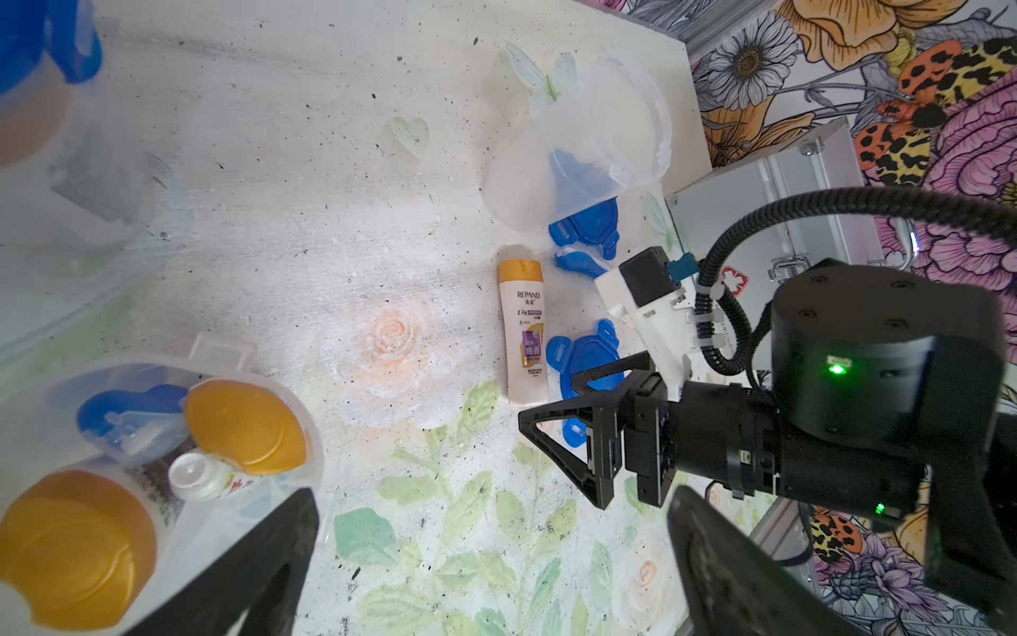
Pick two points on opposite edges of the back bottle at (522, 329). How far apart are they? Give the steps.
Real span ≈ 3.5 cm
Edges: (503, 331), (543, 327)
Span in the image = sqrt((543 - 503)^2 + (331 - 327)^2) = 40 px
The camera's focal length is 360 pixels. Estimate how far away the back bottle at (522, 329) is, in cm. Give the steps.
Distance from the camera = focal length * real span / span in the image = 360 * 3.5 / 40 = 31.5 cm
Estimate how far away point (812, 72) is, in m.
0.509
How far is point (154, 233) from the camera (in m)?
0.202
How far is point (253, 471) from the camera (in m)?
0.116
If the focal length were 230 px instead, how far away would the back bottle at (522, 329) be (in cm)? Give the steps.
Distance from the camera = focal length * real span / span in the image = 230 * 3.5 / 40 = 20.1 cm
